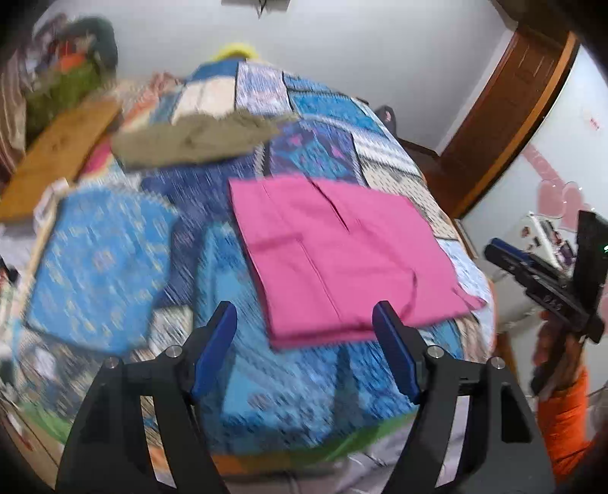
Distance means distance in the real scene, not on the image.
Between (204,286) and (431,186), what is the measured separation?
2055 mm

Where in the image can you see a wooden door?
[509, 114]

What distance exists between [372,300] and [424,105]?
2266 mm

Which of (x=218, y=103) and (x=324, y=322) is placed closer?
(x=324, y=322)

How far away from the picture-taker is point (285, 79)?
0.69 meters

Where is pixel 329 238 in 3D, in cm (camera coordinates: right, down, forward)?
(2.3, -0.7, 22.5)

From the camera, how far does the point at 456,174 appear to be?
192.0cm

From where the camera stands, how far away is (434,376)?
62 millimetres

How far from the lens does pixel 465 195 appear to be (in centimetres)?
181.6

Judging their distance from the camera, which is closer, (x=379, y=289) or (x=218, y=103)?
(x=379, y=289)

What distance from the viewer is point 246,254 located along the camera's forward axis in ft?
0.72

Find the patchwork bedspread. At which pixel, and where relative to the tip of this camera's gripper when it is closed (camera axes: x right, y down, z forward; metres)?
(106, 258), offset (-0.231, -0.019, 0.068)

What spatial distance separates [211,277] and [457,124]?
8.712 feet

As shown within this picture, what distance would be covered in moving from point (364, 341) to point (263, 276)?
0.09 meters

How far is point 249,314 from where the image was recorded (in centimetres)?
17.8

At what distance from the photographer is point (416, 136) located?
6.553 ft

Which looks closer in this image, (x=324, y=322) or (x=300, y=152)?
(x=324, y=322)

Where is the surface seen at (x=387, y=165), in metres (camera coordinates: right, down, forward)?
(0.203, -0.196, 0.529)

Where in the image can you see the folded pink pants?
[342,251]

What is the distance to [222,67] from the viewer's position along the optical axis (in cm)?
61.1
